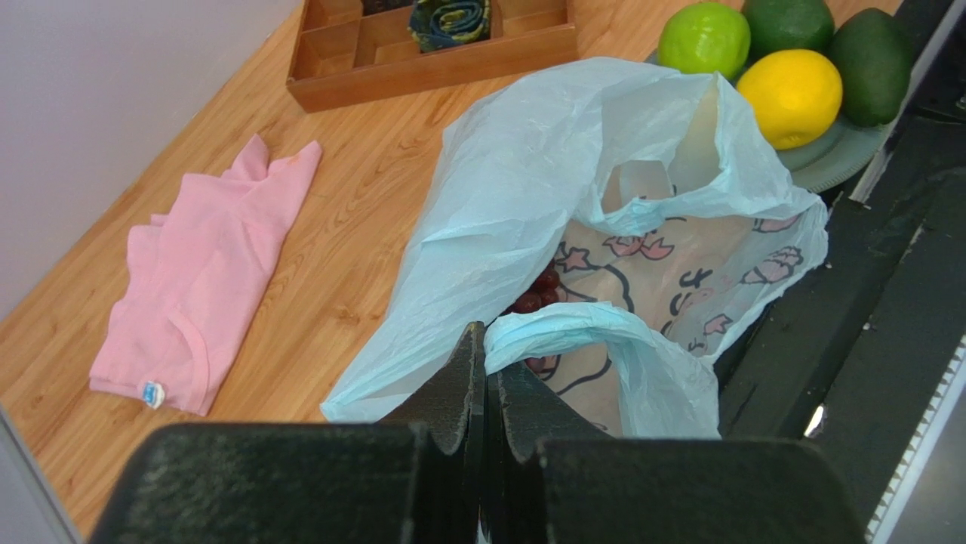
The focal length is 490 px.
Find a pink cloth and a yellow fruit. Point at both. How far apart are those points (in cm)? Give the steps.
Pink cloth: at (202, 255), depth ~ 55.0 cm
Yellow fruit: at (789, 85), depth ~ 37.9 cm
Offset in the image plane ~ 57.3 cm
Depth offset = 55.0 - 37.9 = 17.1 cm
Total distance = sqrt(offset in the image plane**2 + depth offset**2) = sqrt(57.3**2 + 17.1**2) = 59.8 cm
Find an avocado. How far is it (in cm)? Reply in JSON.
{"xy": [870, 47], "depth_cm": 38.3}
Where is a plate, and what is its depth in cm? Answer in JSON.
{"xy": [826, 161], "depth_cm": 41.5}
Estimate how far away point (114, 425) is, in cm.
51.7
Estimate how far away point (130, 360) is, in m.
0.52
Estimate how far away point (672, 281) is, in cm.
40.0
